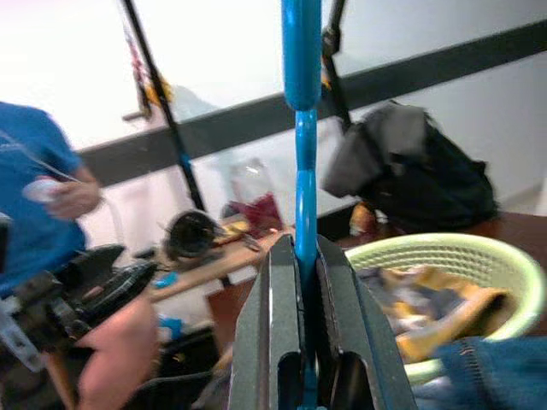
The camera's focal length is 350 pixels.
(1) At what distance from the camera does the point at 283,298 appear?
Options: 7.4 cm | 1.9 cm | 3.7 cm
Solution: 7.4 cm
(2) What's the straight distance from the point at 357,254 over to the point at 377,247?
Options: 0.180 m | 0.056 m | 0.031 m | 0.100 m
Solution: 0.031 m
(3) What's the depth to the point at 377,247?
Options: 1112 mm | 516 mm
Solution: 516 mm
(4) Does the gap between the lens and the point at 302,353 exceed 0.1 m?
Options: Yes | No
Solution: No
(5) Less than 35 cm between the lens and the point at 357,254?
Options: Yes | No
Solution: No
